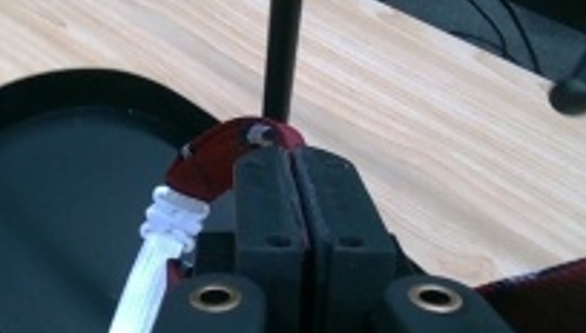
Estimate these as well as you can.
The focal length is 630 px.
Camera distance of point 340,213 in cm? Answer in JSON.
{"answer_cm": 8.8}

Compare the depth of point 429,18 and the spot seen at 285,21. Which is farther? Answer in JSON.
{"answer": "point 429,18"}

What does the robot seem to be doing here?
Gripping a piece of fabric

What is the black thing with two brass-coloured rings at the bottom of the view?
A robot gripper

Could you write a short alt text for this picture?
A black gripper holds dark red fabric above a light wood-grain table.

